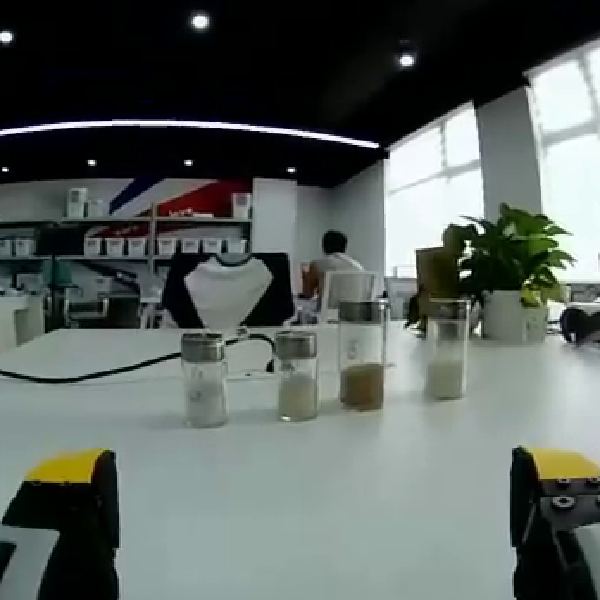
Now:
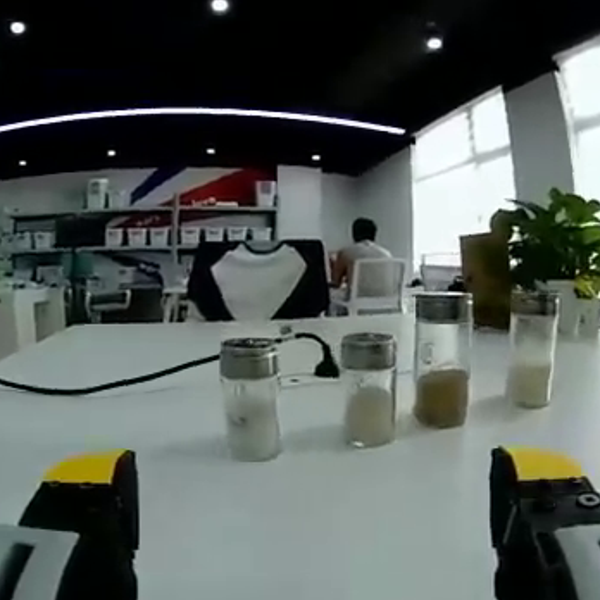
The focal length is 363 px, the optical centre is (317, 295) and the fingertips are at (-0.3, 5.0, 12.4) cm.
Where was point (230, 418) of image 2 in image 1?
[188, 395]
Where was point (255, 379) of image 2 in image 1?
[207, 362]
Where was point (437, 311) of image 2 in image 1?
[354, 313]
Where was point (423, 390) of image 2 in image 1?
[346, 379]
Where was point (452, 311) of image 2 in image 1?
[366, 313]
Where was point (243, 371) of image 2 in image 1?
[198, 356]
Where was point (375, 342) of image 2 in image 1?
[299, 336]
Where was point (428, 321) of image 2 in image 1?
[349, 322]
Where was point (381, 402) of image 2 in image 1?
[306, 386]
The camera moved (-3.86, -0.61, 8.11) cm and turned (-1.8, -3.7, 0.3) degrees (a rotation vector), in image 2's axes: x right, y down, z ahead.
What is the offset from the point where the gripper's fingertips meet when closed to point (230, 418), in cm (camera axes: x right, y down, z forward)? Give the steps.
In image 1: (188, 395)
Lens distortion: small
Corrected for the turn = (188, 395) rotated by (1.8, 3.7, -0.3) degrees = (215, 382)
Disparity in y = 382 - 418 = -36 px
Pixels from centre = 382 - 295 = 87 px
Depth = (focal length * move down - pixels from centre * move ahead) / disparity = (363 * (-0.61) - 87 * 8.11) / (-36) = (-221.43 - 705.57) / (-36) = -927 / (-36) = 25.8 cm
Right of the camera ≈ -6.6 cm
Down from the camera ≈ 9.3 cm
Offset = (right, down, depth) - fingertips = (-6.6, 9.3, 25.8) - (-0.3, 5.0, 12.4) = (-6.3, 4.3, 13.4) cm
Between the fingers? no
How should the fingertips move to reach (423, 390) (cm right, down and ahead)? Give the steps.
In image 1: (346, 379)
Lens distortion: too large to triangulate
Depth ≈ 31.1 cm
Right of the camera ≈ 9.6 cm
Down from the camera ≈ 8.6 cm
Offset = (right, down, depth) - fingertips = (9.6, 8.6, 31.1) - (-0.3, 5.0, 12.4) = (9.9, 3.6, 18.7) cm
Between the fingers? no
